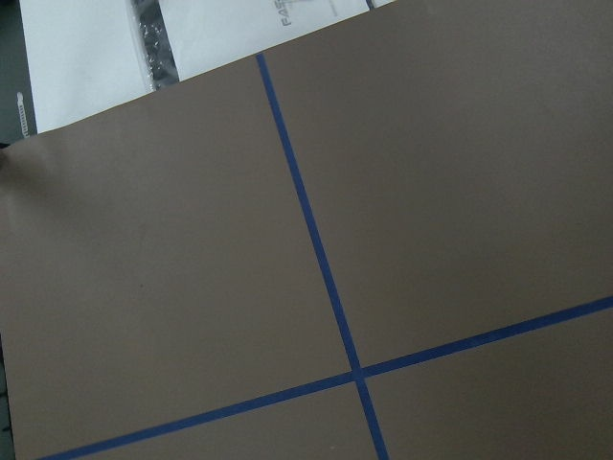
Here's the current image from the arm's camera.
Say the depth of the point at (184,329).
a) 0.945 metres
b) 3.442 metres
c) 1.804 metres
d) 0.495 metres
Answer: d)
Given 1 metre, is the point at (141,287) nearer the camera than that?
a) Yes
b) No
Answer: a)
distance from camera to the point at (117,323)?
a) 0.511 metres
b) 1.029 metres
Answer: a)
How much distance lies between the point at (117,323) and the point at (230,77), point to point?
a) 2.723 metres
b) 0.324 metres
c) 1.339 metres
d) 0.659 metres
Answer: b)
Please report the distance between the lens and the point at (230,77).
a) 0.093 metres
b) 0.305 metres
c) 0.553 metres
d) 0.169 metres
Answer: c)
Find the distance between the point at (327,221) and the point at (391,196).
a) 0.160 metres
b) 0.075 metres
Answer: b)
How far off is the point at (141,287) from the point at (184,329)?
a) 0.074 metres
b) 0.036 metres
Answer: a)
